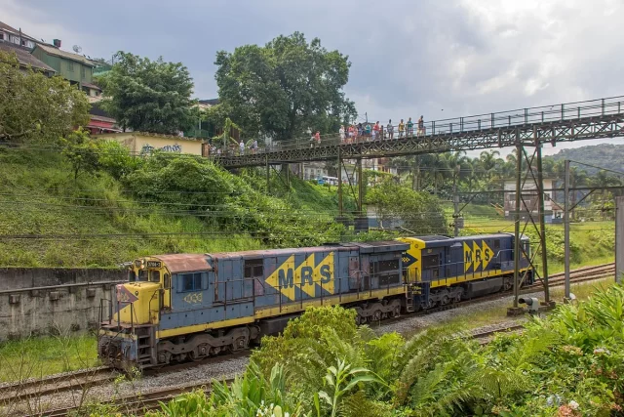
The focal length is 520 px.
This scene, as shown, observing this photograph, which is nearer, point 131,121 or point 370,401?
point 370,401

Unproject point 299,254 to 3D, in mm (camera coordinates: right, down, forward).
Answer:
(-406, 1526, 17234)

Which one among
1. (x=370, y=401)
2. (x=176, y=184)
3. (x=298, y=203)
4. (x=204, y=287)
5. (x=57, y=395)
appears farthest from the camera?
(x=298, y=203)

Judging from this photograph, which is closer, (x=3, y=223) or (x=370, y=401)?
(x=370, y=401)

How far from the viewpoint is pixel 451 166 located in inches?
2589

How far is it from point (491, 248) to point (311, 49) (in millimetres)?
30341

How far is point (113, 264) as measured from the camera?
71.2 feet

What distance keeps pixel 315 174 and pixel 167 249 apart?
145ft

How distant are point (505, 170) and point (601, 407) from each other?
68.4 meters

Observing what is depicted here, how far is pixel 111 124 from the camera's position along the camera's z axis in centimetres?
5016

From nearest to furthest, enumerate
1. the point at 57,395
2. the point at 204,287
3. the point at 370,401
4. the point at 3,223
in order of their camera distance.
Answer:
the point at 370,401 → the point at 57,395 → the point at 204,287 → the point at 3,223

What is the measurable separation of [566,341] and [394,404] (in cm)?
318

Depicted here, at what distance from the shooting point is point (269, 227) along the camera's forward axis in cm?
2884

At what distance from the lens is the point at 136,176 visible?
92.2 ft

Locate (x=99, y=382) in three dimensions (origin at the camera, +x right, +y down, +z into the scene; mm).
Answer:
(-5255, 4301, 12828)

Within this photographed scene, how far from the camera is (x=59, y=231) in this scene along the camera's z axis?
74.0 feet

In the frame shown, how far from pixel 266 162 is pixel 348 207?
1268 centimetres

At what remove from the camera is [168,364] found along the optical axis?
14.5m

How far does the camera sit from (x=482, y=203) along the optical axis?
2842 inches

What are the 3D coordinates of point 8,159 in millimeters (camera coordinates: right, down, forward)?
(-15510, -2490, 26438)

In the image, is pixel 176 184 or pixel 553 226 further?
pixel 553 226

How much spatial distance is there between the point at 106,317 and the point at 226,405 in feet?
46.4

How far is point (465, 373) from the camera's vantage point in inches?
253
